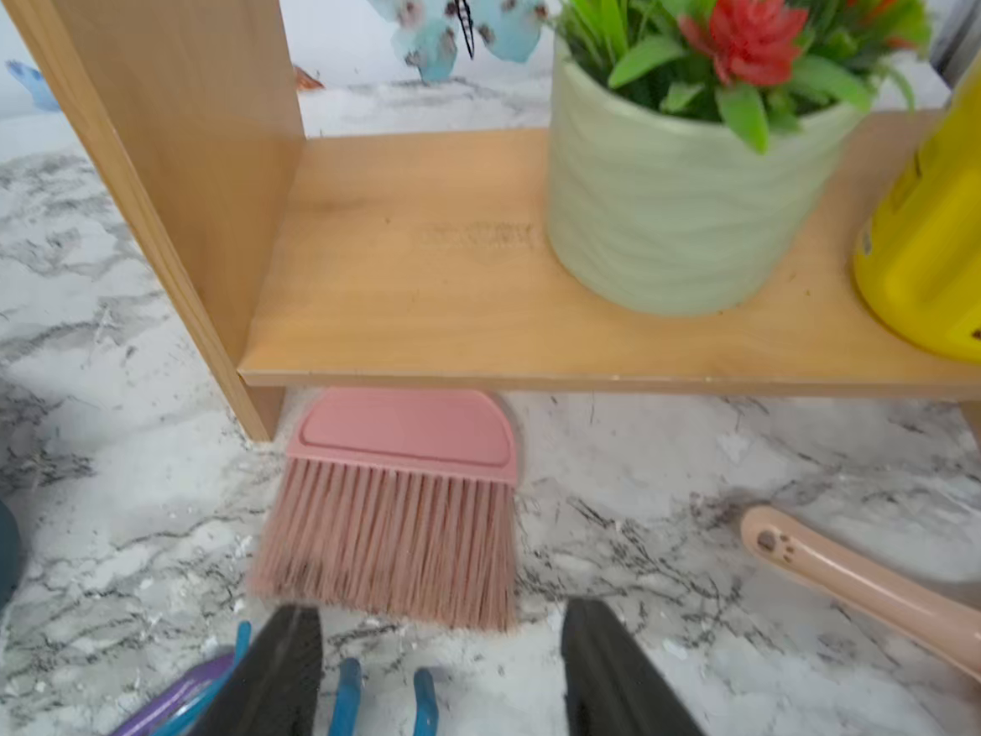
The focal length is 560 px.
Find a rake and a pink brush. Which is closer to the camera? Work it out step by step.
Rake: at (338, 717), depth ≈ 23.0 cm
Pink brush: at (399, 517), depth ≈ 27.0 cm
Compare the depths: 23.0 < 27.0
Closer to the camera: rake
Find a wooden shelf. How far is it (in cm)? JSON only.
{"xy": [443, 306], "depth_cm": 25.4}
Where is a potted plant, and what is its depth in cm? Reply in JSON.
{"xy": [679, 195], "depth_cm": 18.4}
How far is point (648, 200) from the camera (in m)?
0.189
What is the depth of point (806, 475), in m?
0.268
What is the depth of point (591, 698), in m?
0.080
